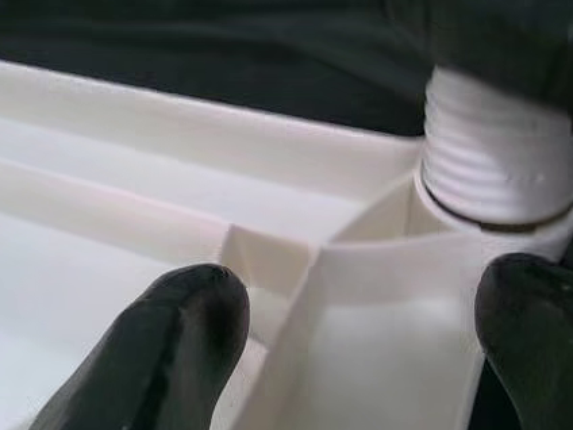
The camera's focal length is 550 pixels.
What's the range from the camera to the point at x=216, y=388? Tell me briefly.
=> Roughly 0.086m.
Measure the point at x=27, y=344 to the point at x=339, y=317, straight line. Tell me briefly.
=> Around 0.107m, point to point.
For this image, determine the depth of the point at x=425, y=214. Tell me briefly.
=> The camera is 0.162m from the point at x=425, y=214.
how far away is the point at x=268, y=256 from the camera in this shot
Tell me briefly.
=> Depth: 0.184m.
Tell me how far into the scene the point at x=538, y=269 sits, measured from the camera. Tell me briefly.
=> Its depth is about 0.087m.
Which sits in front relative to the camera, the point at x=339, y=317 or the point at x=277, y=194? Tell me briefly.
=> The point at x=339, y=317 is the nearer one.
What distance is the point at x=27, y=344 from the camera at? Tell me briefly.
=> 0.187m.
